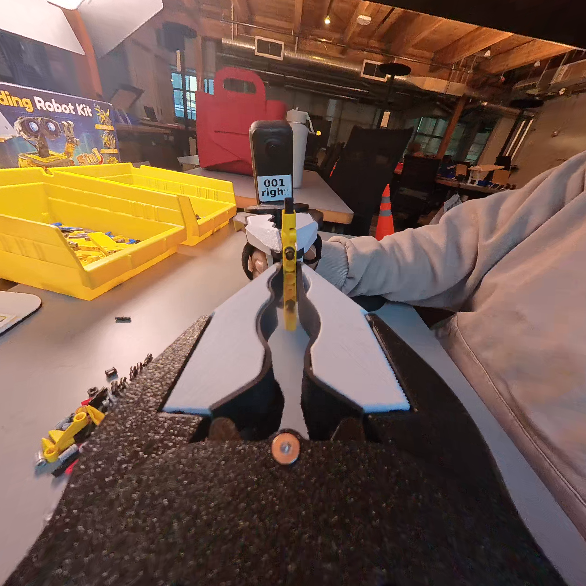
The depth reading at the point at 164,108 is 435.4 centimeters.
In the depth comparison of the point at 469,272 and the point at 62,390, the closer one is the point at 62,390.
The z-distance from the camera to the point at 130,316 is 30.6 centimeters.
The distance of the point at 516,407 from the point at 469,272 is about 20.1 centimeters.
